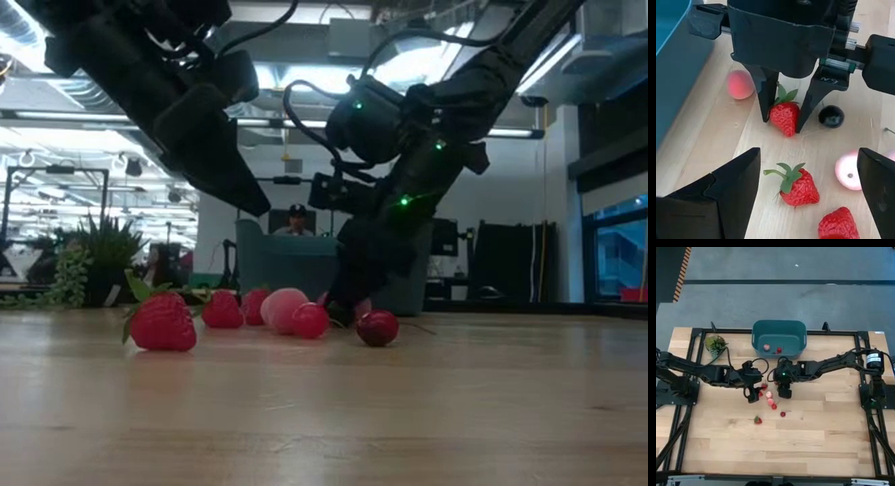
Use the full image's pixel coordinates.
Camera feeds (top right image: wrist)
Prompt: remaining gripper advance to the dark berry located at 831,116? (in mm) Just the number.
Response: 104

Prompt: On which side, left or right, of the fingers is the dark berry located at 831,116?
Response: right

